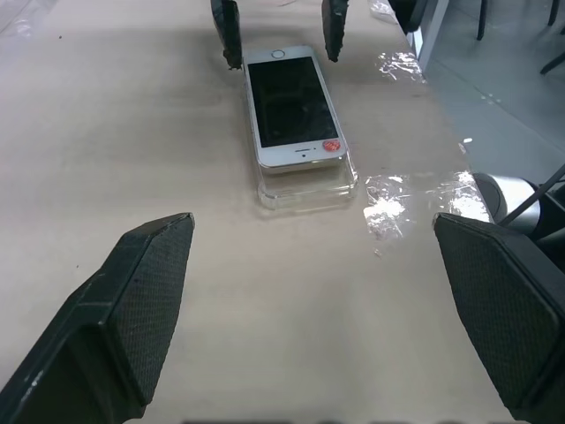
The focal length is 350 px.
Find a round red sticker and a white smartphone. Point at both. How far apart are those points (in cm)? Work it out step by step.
Round red sticker: at (330, 145), depth ≈ 20.8 cm
White smartphone: at (295, 125), depth ≈ 21.8 cm
Gap in the image plane ≈ 2.5 cm
Depth gap = 21.8 - 20.8 = 1.0 cm
Distance = √(gap in the image plane² + depth gap²) = √(2.5² + 1.0²) = 2.7 cm
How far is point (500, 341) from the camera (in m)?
0.071
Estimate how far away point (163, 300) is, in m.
0.078
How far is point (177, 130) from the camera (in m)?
0.229
